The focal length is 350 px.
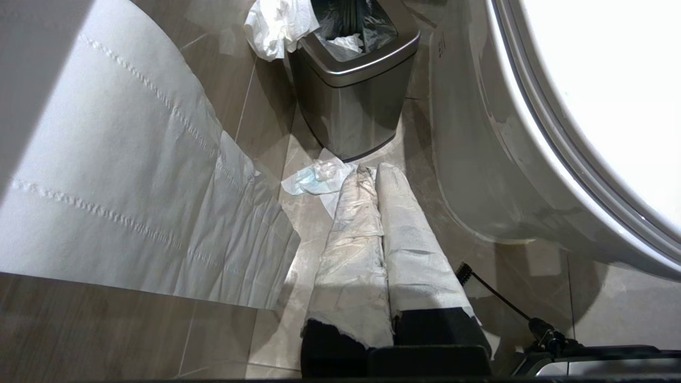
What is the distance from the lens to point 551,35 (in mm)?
313

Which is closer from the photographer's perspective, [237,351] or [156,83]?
[156,83]

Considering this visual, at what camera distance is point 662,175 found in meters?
0.267

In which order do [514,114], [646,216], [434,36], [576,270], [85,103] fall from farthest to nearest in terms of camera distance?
[434,36], [576,270], [514,114], [646,216], [85,103]

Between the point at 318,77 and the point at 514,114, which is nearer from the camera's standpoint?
the point at 514,114

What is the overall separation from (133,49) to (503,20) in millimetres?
359

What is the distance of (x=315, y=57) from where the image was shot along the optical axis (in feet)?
1.673

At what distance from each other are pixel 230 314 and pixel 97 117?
1.551 feet

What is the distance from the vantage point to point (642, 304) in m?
0.639

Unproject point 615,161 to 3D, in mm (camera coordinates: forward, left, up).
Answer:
(272, -219, 30)

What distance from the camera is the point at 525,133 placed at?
0.332m

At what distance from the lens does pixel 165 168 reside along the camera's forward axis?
0.157 metres

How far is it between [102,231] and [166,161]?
0.133ft

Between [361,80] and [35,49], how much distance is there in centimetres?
45.7

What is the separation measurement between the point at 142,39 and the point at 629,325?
0.835 m

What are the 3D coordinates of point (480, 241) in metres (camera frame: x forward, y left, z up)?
(0.683, -0.277, -0.086)

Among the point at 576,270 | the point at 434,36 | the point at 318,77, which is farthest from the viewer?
the point at 434,36

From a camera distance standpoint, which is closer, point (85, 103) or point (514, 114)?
point (85, 103)

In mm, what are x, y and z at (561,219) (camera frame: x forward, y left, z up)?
(348, -224, -21)

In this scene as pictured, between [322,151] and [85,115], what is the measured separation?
63.5cm

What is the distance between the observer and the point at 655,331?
0.624 metres

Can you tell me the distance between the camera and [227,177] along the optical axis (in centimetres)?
22.2

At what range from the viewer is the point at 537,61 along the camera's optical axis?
12.37 inches
